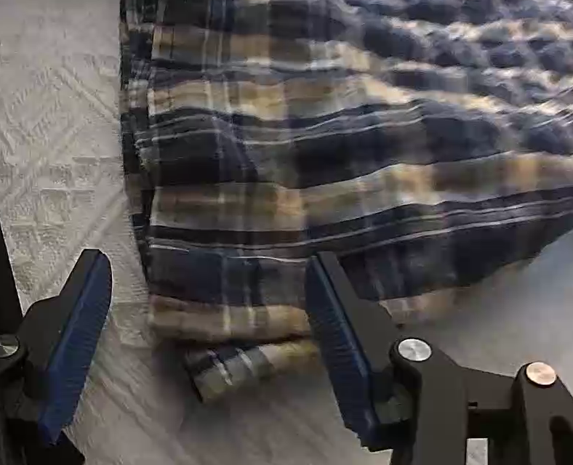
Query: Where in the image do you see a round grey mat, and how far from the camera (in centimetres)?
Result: no round grey mat visible
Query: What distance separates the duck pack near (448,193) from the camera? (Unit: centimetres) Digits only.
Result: no duck pack visible
Query: Distance of pixel (246,432) relative to the white textured cover near (53,103)? (Unit: centimetres) Digits only.
Result: 13.0
Query: what depth is pixel (433,274) at
(Unit: centimetres) Digits only.
Result: 13.8
